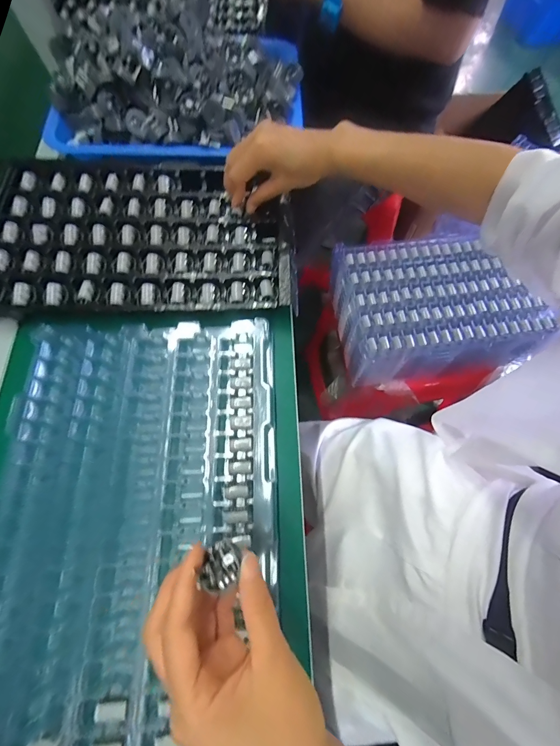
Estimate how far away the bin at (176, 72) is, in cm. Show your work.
Edge pixels: (53, 76), (301, 76)
Real size ≈ 32.3 cm
Size in pixels = 301 − 53 = 248 px
Focal length ≈ 320 px
Depth = focal length × real size / size in pixels = 320 × 32.3 / 248 = 41.7 cm
